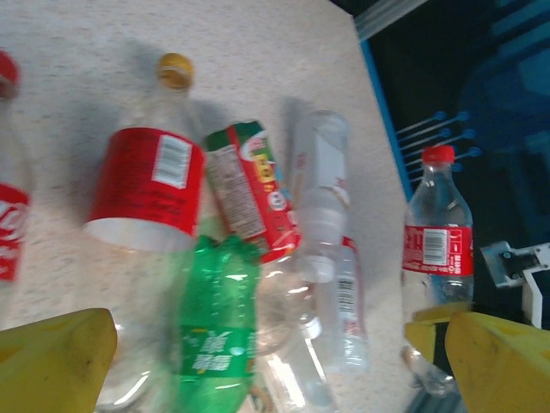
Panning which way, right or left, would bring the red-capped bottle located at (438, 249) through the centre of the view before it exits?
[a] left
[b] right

[b] right

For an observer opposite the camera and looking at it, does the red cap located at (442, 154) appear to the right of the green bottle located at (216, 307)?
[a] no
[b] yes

[a] no

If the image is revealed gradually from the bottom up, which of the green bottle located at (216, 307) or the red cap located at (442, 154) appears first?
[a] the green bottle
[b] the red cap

[a] the green bottle

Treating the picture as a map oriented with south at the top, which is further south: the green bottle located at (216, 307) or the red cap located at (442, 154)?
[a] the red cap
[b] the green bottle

[a] the red cap

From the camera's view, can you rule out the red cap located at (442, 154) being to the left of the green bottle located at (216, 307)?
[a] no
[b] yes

[b] yes

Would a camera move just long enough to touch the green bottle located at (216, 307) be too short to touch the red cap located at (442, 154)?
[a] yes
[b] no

[a] yes

